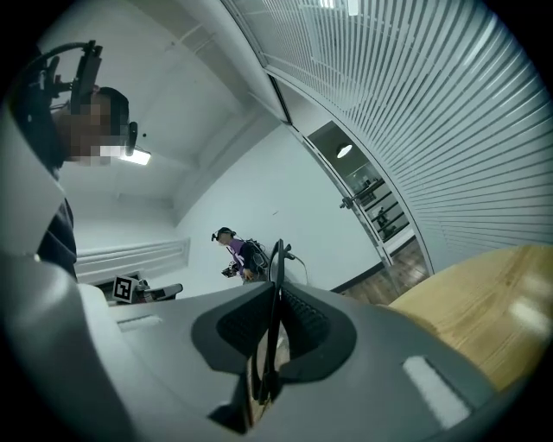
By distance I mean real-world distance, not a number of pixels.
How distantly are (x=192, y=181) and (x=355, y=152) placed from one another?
352.8 centimetres

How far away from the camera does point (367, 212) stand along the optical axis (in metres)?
1.66

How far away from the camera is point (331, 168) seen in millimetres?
1553

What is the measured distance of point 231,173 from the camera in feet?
6.69

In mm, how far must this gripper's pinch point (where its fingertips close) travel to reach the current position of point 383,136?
729

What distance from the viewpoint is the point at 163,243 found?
188.8 centimetres

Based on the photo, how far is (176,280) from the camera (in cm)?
210.9

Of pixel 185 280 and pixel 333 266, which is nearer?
pixel 333 266

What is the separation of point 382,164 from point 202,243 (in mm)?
2731

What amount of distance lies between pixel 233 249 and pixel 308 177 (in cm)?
129.6

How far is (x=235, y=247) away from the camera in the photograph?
54.05 inches

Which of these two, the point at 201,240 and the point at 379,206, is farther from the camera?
the point at 201,240

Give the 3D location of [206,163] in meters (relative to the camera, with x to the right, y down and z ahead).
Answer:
(-1.431, -1.107, 2.290)

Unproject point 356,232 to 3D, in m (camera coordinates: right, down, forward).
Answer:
(0.974, 0.168, 1.480)

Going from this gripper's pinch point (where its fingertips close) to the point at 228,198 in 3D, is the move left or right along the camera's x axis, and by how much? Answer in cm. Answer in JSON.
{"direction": "left", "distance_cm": 80.9}

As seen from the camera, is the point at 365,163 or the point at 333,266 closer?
the point at 333,266

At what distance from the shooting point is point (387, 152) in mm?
477

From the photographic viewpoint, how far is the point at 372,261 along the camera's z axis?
1.41 metres

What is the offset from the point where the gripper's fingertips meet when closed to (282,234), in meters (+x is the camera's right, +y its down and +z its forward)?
(0.074, 0.156, 1.669)

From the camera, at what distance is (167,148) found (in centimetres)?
174.9

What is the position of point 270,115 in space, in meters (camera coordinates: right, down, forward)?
(-0.125, -1.799, 1.905)

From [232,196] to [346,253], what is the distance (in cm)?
187.2

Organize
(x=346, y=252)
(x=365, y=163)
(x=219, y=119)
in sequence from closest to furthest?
(x=346, y=252)
(x=219, y=119)
(x=365, y=163)

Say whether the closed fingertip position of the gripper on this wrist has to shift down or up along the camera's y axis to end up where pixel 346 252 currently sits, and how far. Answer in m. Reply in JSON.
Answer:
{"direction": "down", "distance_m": 0.370}

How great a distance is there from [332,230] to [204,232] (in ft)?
7.13

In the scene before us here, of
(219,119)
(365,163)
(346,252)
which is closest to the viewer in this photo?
(346,252)

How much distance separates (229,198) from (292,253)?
132.2 cm
